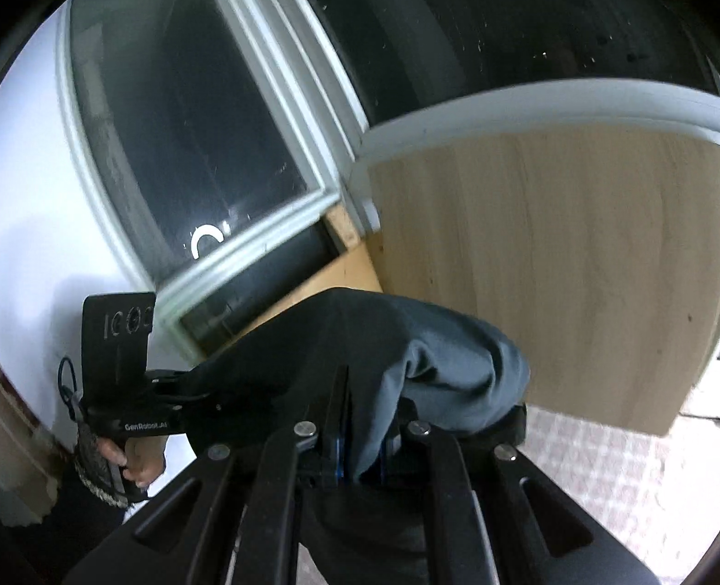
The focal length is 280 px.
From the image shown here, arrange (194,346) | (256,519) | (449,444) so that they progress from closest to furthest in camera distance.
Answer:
1. (256,519)
2. (449,444)
3. (194,346)

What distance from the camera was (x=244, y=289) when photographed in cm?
46.4

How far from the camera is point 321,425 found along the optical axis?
0.085 metres

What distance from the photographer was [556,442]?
300 mm

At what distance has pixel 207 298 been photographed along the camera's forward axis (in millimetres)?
419

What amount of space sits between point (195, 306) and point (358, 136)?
0.406 meters

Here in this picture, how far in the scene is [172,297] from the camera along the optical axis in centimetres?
36.9

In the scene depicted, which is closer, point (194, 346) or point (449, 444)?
point (449, 444)

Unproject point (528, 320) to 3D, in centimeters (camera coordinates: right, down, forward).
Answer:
(22.7, 3.7, 33.2)

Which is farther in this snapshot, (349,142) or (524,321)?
(349,142)

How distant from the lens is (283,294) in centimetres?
50.5

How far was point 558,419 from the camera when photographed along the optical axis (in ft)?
1.078

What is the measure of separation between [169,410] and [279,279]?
0.376 metres

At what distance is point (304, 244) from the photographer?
0.526 m

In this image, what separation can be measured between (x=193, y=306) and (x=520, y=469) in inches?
18.28

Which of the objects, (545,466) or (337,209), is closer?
(545,466)

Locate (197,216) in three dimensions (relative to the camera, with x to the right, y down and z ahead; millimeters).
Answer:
(-262, -125, 391)

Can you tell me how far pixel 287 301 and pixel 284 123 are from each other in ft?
1.097

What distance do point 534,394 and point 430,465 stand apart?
1.337 ft

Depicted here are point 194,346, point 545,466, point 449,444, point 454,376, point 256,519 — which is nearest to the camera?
point 256,519

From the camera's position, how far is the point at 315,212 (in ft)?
1.677

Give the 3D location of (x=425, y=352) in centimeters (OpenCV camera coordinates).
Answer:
(2.7, 2.4, 11.1)

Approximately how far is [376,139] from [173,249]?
383mm
